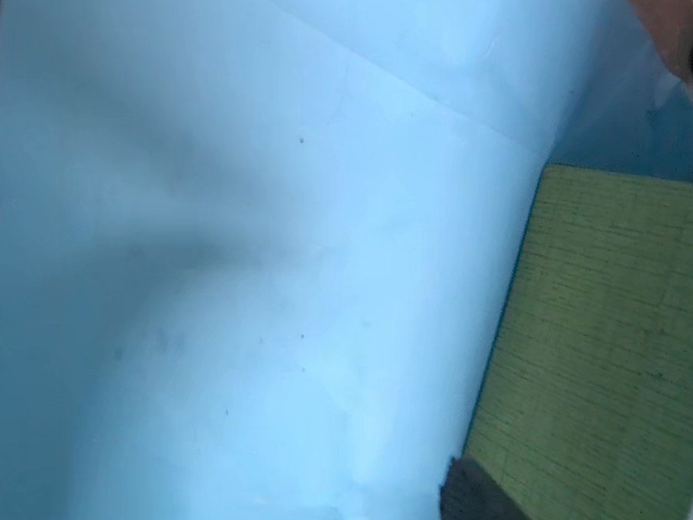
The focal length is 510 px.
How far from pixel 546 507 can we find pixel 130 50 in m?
0.18

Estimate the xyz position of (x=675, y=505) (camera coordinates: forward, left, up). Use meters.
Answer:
(0.168, -0.090, -0.062)

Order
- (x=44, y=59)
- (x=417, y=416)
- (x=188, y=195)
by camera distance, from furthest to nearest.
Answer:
(x=417, y=416), (x=188, y=195), (x=44, y=59)

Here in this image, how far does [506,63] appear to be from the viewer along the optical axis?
0.575ft

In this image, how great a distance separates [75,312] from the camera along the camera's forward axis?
9.8 centimetres

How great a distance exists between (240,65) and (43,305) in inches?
2.40

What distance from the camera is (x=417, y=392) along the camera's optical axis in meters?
0.18

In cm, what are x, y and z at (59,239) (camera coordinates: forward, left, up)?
(9.2, 5.6, 0.4)

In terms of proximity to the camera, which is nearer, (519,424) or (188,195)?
(188,195)

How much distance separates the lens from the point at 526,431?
20.0cm

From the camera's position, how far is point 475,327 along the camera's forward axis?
8.02 inches

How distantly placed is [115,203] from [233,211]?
0.089 ft

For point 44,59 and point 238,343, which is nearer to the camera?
point 44,59

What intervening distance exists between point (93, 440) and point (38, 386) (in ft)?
0.06

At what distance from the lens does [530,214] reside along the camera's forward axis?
0.21m

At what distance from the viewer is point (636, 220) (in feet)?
0.62

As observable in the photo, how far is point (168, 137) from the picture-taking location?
0.10 meters

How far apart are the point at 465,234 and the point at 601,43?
0.361ft

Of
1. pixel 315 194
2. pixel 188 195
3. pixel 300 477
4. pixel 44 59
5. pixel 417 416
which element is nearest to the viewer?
pixel 44 59

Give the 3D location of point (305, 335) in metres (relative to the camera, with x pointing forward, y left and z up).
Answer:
(0.138, 0.012, -0.018)

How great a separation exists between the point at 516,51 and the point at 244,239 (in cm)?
11.8

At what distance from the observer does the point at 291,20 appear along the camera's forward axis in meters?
0.11

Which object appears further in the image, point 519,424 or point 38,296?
point 519,424
